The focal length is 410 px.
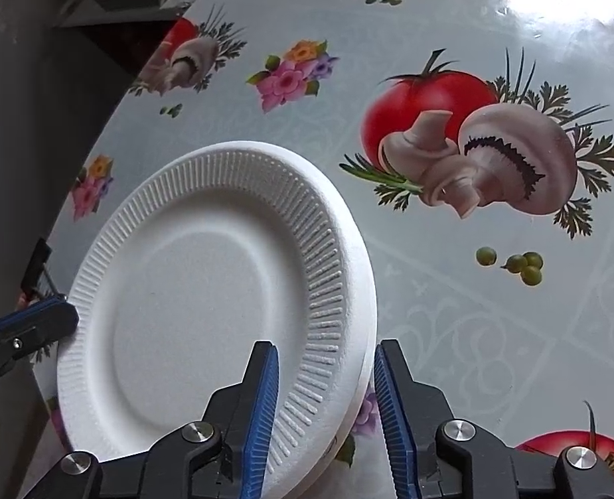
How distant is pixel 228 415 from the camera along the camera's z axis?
8.7 centimetres

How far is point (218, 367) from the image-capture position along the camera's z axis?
16.2cm

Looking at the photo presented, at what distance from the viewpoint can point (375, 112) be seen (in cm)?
18.7

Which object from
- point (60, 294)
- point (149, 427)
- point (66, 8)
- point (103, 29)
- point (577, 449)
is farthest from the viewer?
point (103, 29)

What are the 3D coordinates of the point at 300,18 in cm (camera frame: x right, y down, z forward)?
(-0.6, -15.6, 24.6)

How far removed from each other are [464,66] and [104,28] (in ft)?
3.236

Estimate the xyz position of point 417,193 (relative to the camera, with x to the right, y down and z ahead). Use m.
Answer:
(0.045, -0.023, 0.162)

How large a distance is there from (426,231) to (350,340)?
56 millimetres

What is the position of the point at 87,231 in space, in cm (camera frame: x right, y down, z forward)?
(-16.3, -1.3, 27.2)

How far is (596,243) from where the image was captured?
0.396ft

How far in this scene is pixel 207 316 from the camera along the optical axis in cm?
17.5

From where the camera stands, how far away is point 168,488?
0.062 metres

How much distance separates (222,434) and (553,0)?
24.4 centimetres

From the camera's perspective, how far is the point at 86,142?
99.7 centimetres

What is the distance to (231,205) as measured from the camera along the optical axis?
18.7 centimetres

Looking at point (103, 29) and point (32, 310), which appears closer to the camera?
point (32, 310)

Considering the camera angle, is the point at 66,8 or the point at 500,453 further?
the point at 66,8

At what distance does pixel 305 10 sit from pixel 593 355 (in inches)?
10.35

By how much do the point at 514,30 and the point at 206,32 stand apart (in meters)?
0.236

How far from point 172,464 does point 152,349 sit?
12.1 cm

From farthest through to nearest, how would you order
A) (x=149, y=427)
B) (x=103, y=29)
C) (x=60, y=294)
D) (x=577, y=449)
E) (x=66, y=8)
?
1. (x=103, y=29)
2. (x=66, y=8)
3. (x=60, y=294)
4. (x=149, y=427)
5. (x=577, y=449)

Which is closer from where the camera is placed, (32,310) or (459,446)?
(459,446)

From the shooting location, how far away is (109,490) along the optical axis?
63 mm
